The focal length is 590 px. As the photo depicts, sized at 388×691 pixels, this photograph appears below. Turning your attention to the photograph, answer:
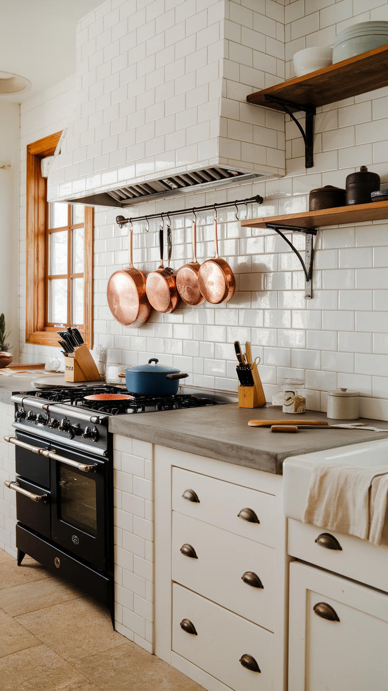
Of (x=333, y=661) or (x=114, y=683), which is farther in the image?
(x=114, y=683)

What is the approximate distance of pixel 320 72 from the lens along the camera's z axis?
2166mm

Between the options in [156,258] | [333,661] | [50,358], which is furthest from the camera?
[50,358]

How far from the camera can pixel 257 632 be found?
1.83m

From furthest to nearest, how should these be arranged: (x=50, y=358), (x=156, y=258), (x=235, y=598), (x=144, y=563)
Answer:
(x=50, y=358) > (x=156, y=258) > (x=144, y=563) > (x=235, y=598)

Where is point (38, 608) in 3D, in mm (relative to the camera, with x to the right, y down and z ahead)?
(-715, 1205, 2701)

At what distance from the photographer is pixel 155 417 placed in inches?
93.5

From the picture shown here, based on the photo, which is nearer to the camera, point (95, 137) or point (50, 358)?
point (95, 137)

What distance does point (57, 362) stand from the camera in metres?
4.19

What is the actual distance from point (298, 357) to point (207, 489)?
2.78ft

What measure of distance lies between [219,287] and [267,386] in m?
0.53

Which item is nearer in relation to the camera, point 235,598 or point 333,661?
point 333,661

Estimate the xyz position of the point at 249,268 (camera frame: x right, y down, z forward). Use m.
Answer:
(0.27, -0.37, 2.83)

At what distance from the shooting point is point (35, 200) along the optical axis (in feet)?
16.0

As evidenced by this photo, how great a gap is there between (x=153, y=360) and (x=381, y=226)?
1.36 m

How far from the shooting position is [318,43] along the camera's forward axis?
2.54 meters

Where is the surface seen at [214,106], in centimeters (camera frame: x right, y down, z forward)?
(9, -98, 240)

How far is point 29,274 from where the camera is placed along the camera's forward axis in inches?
191

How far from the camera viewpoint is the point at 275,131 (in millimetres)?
2609

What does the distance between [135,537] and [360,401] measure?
105 cm

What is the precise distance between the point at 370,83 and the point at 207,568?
189 cm

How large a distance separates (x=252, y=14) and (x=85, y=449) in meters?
2.01

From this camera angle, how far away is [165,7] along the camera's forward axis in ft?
8.89
